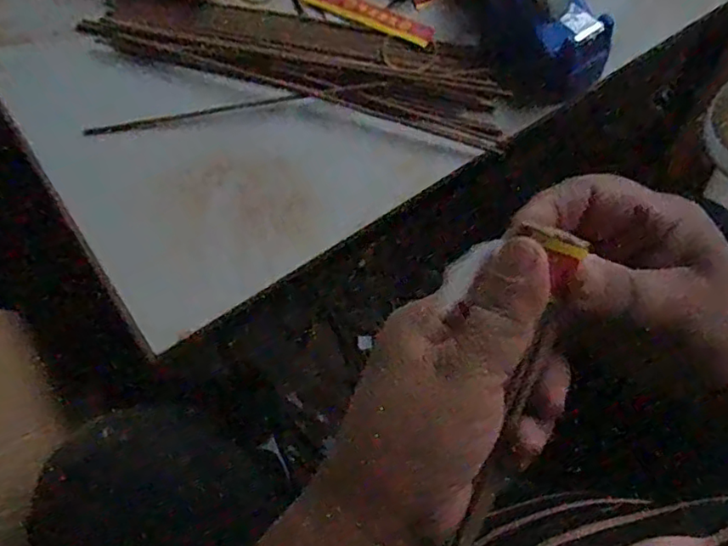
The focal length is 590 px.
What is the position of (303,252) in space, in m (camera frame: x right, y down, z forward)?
(-0.043, -0.012, 0.449)

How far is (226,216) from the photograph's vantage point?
468mm

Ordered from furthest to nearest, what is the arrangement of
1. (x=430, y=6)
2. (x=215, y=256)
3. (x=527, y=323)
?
(x=430, y=6) > (x=215, y=256) > (x=527, y=323)

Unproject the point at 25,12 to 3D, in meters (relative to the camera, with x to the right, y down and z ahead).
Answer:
(-0.274, -0.206, 0.547)

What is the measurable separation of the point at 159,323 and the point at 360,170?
0.604ft

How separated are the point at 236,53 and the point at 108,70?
105 millimetres

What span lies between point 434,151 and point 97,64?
0.28 m

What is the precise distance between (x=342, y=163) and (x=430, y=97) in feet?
0.28

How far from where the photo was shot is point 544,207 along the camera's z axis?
213 mm

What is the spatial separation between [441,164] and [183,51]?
22.9 cm

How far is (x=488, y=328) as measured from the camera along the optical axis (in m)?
0.19

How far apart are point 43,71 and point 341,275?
295mm

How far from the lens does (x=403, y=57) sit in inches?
19.42

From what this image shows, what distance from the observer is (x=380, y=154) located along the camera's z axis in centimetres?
46.0

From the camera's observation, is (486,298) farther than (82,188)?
No

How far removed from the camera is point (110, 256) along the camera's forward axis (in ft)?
1.47

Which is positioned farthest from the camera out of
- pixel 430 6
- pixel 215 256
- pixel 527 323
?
pixel 430 6

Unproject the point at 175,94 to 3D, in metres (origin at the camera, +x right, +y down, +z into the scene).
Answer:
(-0.145, -0.135, 0.505)

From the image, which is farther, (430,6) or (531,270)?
(430,6)

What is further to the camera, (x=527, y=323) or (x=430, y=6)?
(x=430, y=6)

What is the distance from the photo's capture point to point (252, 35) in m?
0.51

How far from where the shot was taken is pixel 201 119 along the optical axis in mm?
493

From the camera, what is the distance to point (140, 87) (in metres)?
0.51
